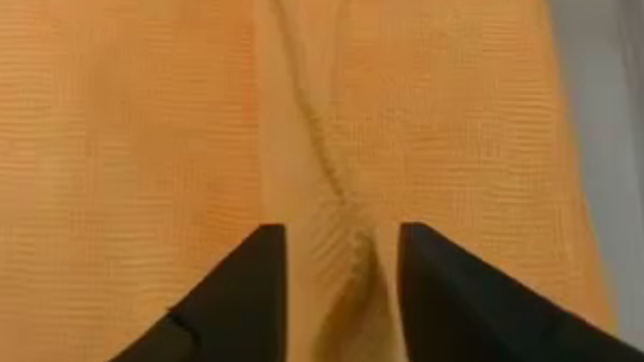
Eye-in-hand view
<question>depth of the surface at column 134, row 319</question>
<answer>14.3 cm</answer>
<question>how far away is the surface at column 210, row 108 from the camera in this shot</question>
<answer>16.4 cm</answer>
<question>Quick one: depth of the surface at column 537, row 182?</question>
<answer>16.3 cm</answer>
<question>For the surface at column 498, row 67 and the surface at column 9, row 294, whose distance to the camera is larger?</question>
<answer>the surface at column 498, row 67</answer>
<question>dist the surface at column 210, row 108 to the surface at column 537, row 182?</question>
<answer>7.8 cm</answer>
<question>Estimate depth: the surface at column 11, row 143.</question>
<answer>15.2 cm</answer>
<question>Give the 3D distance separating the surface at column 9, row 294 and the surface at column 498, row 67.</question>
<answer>12.4 cm</answer>
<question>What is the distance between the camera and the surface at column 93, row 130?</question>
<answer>15.6 cm</answer>
